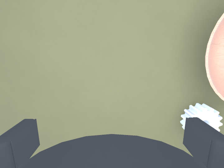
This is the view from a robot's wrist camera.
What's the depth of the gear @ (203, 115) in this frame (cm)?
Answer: I'd say 18.3 centimeters.
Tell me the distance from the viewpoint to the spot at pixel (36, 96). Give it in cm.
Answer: 19.2 centimeters, roughly.
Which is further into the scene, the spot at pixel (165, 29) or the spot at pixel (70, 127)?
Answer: The spot at pixel (70, 127) is further away.
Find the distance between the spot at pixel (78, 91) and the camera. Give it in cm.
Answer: The depth is 19.1 centimeters.
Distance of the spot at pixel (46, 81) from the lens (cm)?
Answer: 18.7 centimeters from the camera.
